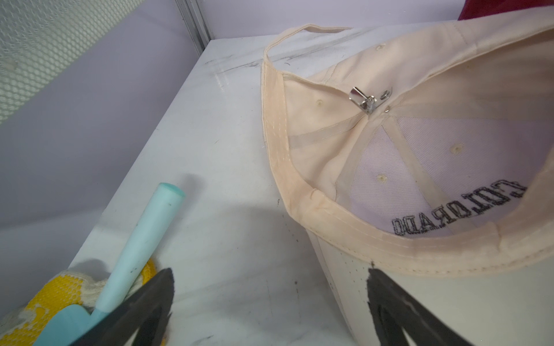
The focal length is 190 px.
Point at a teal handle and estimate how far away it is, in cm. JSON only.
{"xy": [164, 204], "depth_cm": 16.4}
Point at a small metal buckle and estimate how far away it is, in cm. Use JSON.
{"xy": [368, 102], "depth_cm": 15.7}
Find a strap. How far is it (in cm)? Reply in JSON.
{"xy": [310, 28], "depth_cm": 36.3}
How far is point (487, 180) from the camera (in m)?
0.156
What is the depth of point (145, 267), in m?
0.167
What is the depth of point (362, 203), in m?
0.174
